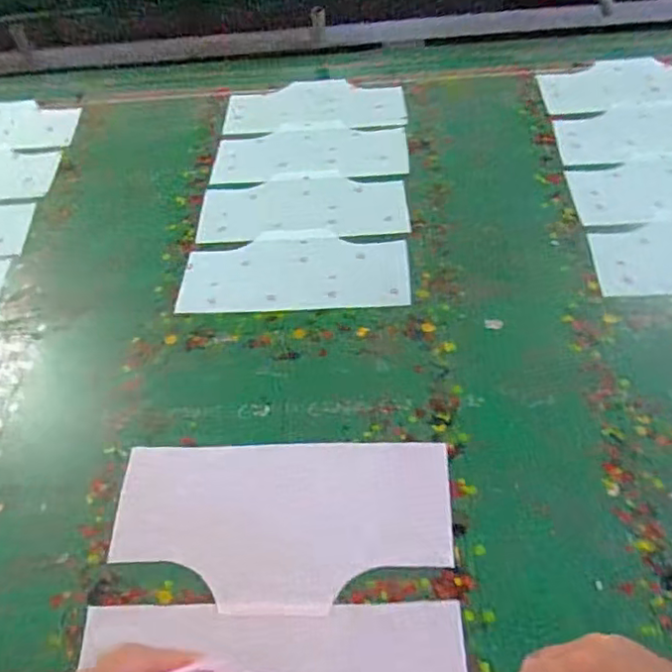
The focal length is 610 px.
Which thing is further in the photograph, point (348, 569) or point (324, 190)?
point (324, 190)

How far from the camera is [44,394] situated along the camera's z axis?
2.325 ft

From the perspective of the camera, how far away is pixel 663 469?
1.948ft

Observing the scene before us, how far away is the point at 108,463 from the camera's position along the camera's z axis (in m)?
0.64

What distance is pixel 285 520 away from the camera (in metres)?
0.59

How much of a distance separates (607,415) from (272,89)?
73.4 cm

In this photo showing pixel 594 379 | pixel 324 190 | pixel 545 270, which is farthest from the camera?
pixel 324 190

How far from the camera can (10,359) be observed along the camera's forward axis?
73.1cm

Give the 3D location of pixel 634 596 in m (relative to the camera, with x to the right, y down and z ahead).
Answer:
(0.258, 0.224, 0.529)

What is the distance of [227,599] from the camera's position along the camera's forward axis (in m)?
0.55

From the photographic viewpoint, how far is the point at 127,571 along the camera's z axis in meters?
0.58

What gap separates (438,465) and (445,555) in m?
0.09

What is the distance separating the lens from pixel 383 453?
0.62 m

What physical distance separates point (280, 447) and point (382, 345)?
0.17 m

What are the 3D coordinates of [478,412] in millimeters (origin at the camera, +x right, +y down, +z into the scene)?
(149, 81, 644)

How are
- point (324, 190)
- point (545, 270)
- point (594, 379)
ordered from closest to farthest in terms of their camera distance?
point (594, 379) < point (545, 270) < point (324, 190)

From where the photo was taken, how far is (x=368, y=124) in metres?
0.94

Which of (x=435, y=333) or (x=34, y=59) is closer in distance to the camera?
(x=435, y=333)

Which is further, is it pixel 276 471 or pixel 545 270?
pixel 545 270

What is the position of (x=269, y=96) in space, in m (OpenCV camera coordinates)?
(-0.109, -0.391, 1.001)

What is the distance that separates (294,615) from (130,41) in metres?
1.27

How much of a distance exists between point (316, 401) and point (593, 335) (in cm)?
31.8

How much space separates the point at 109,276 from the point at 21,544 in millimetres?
343
